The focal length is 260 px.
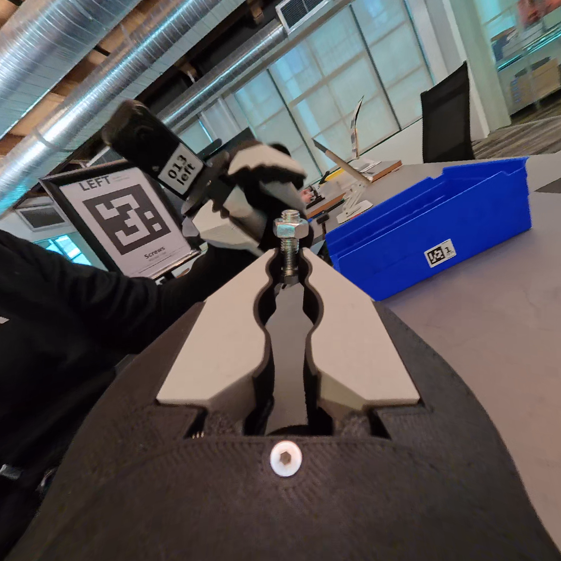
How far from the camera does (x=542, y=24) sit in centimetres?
331.8

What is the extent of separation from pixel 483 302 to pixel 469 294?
28 mm

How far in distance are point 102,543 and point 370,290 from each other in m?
0.414

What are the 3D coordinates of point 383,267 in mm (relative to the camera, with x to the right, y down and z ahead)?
(159, -20, 399)

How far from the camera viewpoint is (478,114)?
153.82 inches

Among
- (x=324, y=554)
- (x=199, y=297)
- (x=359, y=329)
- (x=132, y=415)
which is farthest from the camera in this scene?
(x=199, y=297)

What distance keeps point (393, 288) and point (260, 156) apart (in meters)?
0.320

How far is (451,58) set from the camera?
3.854 m

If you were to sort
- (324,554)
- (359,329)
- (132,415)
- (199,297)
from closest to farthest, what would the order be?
(324,554)
(132,415)
(359,329)
(199,297)

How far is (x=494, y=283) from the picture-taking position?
322mm

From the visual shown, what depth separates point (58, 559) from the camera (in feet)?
0.132

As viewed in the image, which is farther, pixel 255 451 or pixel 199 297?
pixel 199 297

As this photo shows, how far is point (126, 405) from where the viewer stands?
0.064 meters

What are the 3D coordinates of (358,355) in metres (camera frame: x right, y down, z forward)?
(0.022, 0.021, 0.075)

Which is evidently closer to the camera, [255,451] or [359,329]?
[255,451]

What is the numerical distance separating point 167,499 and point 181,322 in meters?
0.049

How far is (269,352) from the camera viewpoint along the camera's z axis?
77 millimetres

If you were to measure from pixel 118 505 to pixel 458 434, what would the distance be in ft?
0.217

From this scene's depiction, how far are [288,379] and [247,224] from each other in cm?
24.7

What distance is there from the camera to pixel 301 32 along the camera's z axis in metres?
3.979

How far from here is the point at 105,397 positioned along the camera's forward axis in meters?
0.066

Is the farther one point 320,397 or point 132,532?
point 320,397

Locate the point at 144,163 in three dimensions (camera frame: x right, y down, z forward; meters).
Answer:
(-0.119, -0.103, 0.235)
